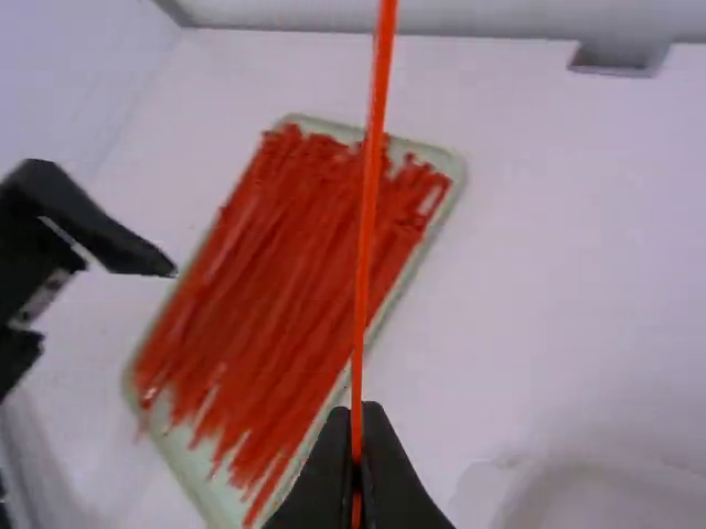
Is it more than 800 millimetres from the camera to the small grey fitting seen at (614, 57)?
Nope

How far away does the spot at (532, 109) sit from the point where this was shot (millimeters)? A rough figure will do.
355

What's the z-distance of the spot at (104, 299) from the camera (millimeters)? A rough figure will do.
591

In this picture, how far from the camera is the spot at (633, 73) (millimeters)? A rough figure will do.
321

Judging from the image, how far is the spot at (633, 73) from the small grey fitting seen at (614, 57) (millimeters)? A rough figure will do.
27

